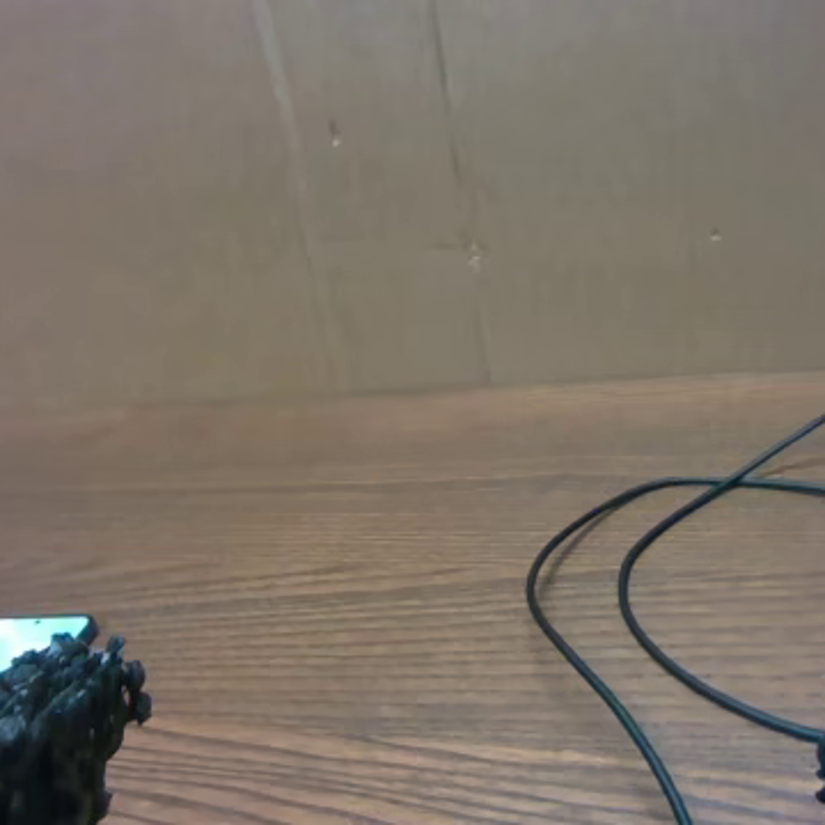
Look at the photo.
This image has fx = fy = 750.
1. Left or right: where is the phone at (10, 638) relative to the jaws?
Left, I think.
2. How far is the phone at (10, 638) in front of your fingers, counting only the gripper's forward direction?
Around 25.5 centimetres to go.
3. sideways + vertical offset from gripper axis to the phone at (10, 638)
You'd move 27.2 centimetres left and 22.3 centimetres down.
